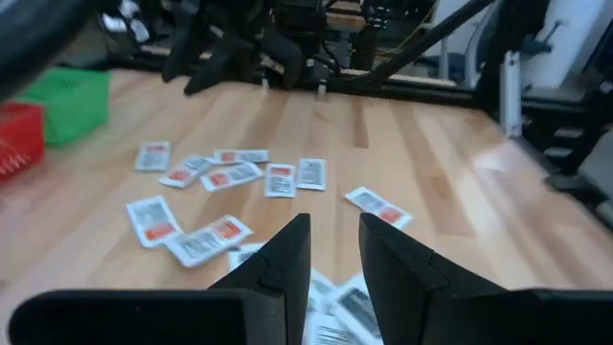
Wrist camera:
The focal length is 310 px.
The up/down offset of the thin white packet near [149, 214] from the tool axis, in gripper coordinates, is 7.1 cm down.
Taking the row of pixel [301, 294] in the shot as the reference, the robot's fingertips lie above it.
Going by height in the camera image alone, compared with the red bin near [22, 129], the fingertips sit lower.
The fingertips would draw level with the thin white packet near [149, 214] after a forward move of 15.0 cm.
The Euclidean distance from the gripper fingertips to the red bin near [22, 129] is 34.3 cm.
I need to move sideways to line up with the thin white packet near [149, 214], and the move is 15.2 cm left.
